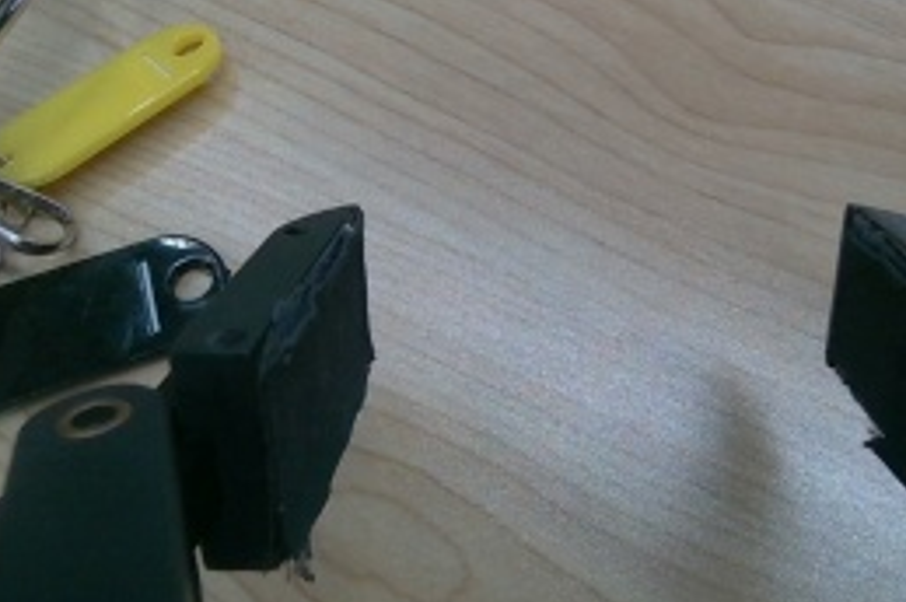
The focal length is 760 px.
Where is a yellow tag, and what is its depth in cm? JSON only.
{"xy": [68, 127], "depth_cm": 14.0}
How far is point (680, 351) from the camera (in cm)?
12.8
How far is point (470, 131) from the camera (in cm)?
14.9
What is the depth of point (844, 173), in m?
0.146
